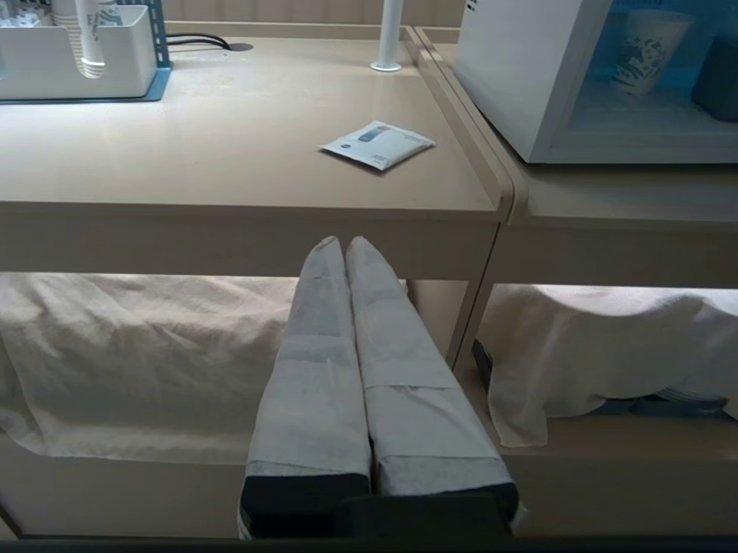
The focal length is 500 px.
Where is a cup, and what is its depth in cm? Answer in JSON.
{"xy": [657, 28], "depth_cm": 61.4}
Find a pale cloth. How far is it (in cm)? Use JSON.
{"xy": [134, 354], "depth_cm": 86.6}
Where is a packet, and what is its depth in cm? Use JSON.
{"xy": [380, 144], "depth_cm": 64.7}
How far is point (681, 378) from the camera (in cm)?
85.9
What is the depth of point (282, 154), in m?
0.63
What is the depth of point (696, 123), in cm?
60.4
